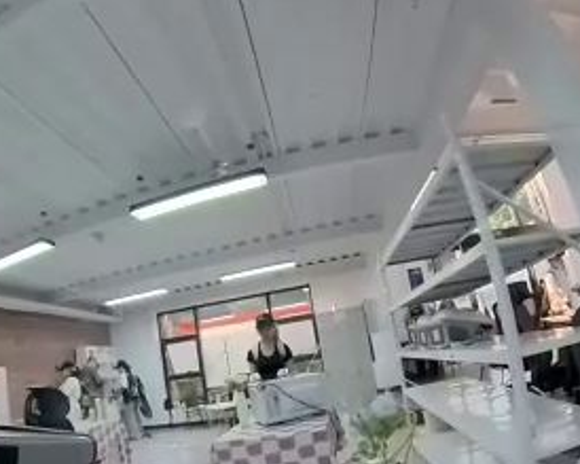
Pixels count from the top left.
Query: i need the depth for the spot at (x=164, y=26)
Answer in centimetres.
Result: 159.1cm.
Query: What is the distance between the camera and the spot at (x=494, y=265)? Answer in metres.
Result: 1.080m.
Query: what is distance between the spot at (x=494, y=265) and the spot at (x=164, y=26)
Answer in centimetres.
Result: 194.6cm.
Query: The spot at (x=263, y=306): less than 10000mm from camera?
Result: Yes.
